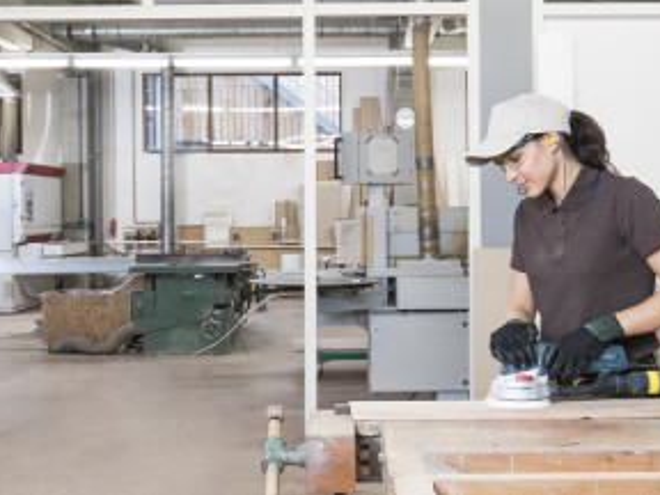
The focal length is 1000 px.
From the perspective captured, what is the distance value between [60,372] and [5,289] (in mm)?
4113

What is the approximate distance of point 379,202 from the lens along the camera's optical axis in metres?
4.89

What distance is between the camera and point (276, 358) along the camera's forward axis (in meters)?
7.51

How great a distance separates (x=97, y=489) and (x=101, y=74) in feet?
28.4

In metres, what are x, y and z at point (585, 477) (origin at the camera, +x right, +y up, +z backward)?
(0.36, -0.33, -1.41)

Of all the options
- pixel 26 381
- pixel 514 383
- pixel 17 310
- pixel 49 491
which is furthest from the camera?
pixel 17 310

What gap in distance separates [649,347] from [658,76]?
88.8 inches

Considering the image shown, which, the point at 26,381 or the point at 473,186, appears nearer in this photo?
the point at 473,186

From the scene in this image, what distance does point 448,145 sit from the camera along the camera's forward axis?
10.9 metres

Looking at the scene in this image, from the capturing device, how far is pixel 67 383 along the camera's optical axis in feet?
21.3

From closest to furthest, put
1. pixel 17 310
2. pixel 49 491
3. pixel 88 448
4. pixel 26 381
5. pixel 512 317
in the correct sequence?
pixel 512 317 < pixel 49 491 < pixel 88 448 < pixel 26 381 < pixel 17 310

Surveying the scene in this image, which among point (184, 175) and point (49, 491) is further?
point (184, 175)

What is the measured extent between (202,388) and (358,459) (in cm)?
464

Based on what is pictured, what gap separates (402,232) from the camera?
4740 mm

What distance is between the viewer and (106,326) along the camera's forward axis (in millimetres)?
8243

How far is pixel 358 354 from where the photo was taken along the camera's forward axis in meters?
5.83

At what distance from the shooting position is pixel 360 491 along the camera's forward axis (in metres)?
3.79

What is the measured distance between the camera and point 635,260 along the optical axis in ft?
6.66

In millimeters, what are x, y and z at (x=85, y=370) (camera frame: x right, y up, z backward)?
(-1720, -865, -7069)

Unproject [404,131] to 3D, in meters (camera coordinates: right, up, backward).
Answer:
(0.36, 0.56, -4.84)

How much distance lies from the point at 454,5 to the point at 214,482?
2.17m

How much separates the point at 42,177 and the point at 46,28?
1624 mm

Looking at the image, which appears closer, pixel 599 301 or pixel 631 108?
pixel 599 301
